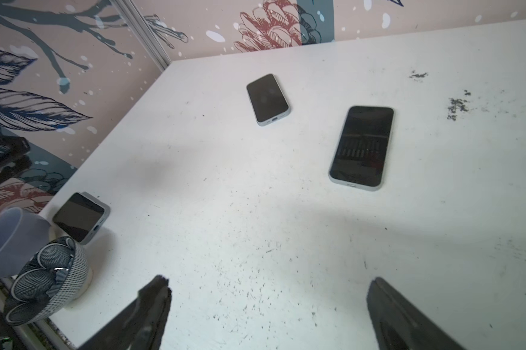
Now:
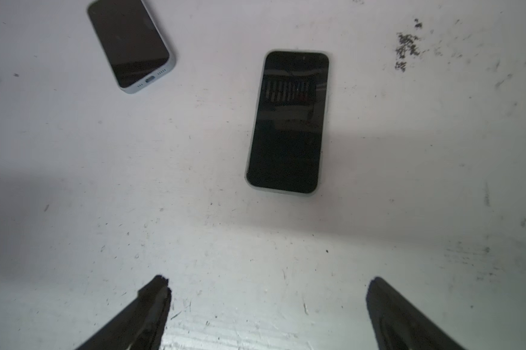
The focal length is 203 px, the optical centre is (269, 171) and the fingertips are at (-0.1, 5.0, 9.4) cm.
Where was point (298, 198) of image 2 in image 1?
[365, 192]
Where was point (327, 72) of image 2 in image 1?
[392, 119]
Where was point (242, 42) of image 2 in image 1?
[333, 102]
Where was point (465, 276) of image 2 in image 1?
[518, 268]
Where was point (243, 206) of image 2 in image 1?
[324, 192]
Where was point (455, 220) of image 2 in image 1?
[505, 223]
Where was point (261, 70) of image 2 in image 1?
[344, 116]
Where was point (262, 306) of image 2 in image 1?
[332, 257]
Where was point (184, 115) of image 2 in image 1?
[292, 138]
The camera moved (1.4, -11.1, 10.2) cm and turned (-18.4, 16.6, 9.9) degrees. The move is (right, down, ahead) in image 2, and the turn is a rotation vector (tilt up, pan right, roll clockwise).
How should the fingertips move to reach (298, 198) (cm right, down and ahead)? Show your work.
Same point in image 1: (365, 192)
Lens distortion: small
Without the rotation = (365, 192) rotated by (18.4, -16.6, -9.9) degrees = (298, 116)
Disparity in y = 116 - 198 = -82 px
Pixels from centre = 116 - 171 = -55 px
Depth = (focal length × move down - pixels from centre × move ahead) / disparity = (203 × (-11.1) - (-55) × 10.2) / (-82) = (-2253.3 - (-561)) / (-82) = -1692.3 / (-82) = 20.6 cm
Right of the camera ≈ 3.0 cm
Down from the camera ≈ 2.6 cm
Offset = (right, down, depth) - fingertips = (3.0, 2.6, 20.6) - (-0.1, 5.0, 9.4) = (3.1, -2.4, 11.2) cm
Between the fingers? no
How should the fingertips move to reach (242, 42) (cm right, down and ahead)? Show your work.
Same point in image 1: (333, 102)
Lens distortion: small
Without the rotation = (333, 102) rotated by (18.4, -16.6, -9.9) degrees = (257, 15)
Disparity in y = 15 - 42 = -27 px
Pixels from centre = 15 - 171 = -156 px
Depth = (focal length × move down - pixels from centre × move ahead) / disparity = (203 × (-11.1) - (-156) × 10.2) / (-27) = (-2253.3 - (-1591.2)) / (-27) = -662.1 / (-27) = 24.5 cm
Right of the camera ≈ -3.3 cm
Down from the camera ≈ -14.7 cm
Offset = (right, down, depth) - fingertips = (-3.3, -14.7, 24.5) - (-0.1, 5.0, 9.4) = (-3.2, -19.7, 15.1) cm
Between the fingers? no
